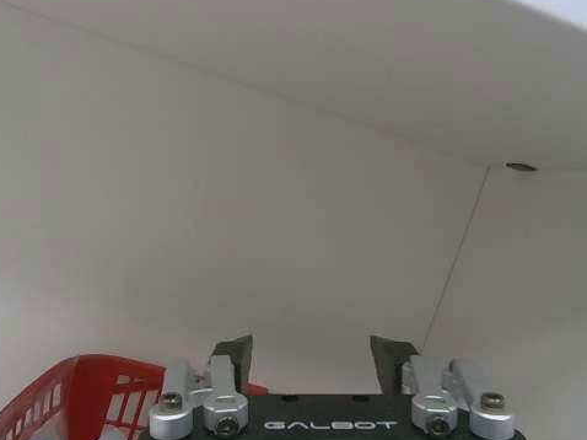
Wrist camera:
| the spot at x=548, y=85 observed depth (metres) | 0.153 |
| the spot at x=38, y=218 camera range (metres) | 0.333 |
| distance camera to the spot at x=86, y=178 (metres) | 0.333 |
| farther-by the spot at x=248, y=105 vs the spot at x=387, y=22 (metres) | 0.192 |
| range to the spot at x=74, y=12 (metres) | 0.274 |
